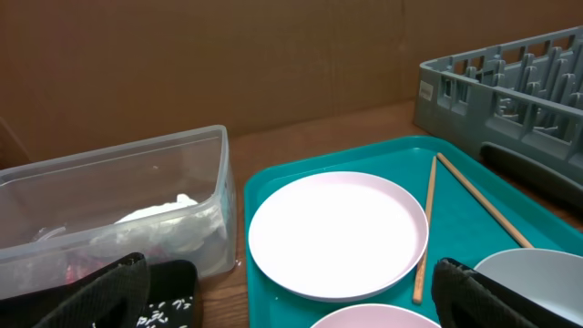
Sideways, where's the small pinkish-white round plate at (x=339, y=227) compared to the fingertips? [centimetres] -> 5.3 centimetres to the right, approximately.
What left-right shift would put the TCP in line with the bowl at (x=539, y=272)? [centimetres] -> 18.7 centimetres to the right, approximately.
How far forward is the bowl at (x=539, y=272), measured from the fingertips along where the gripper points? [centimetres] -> That'd be 9.2 centimetres.
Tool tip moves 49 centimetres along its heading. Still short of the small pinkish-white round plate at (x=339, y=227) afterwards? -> No.
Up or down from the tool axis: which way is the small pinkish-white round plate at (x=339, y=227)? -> The gripper should go down.
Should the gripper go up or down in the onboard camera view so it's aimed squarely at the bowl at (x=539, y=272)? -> Down, in its own frame.
